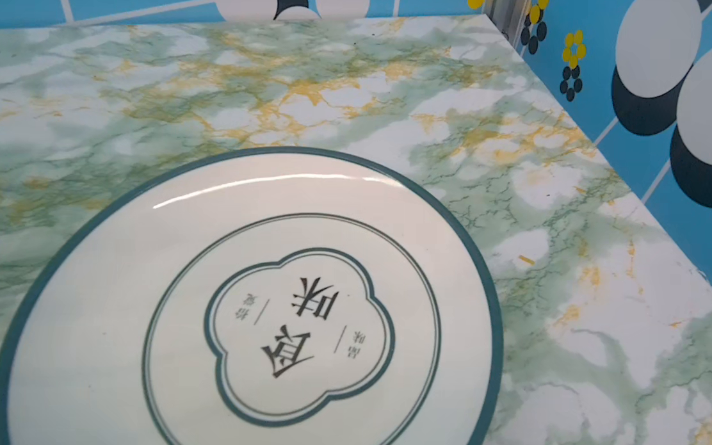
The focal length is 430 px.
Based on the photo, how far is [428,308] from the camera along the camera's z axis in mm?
184

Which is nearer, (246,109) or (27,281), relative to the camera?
(27,281)

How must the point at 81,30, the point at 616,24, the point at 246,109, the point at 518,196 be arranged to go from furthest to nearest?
1. the point at 81,30
2. the point at 616,24
3. the point at 246,109
4. the point at 518,196

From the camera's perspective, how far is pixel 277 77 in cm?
35.4

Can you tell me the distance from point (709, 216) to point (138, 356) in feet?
1.18

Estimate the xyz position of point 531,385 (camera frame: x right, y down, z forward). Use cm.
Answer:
(8.5, 7.4, 19.3)

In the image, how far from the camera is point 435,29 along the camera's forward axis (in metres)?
0.42

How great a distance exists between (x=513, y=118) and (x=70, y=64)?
0.33 meters

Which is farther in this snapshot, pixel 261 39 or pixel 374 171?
pixel 261 39

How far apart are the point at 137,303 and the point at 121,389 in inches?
1.36

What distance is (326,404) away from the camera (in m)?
0.16

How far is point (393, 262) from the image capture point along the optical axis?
7.91 inches

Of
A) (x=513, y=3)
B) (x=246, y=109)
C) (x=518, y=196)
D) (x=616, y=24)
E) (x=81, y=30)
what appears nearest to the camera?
(x=518, y=196)

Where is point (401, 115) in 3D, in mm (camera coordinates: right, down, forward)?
(38, -75, 328)

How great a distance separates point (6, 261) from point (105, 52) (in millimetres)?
186

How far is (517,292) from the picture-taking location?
8.90 inches

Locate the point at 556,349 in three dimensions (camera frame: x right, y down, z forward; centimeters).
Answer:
(10.3, 6.1, 20.4)

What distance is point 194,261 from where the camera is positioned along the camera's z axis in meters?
0.20

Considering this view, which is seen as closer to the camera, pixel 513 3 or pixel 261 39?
pixel 261 39

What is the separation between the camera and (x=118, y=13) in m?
0.42

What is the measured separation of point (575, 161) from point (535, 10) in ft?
0.75

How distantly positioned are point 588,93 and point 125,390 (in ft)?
1.36

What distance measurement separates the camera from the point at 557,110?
341 mm
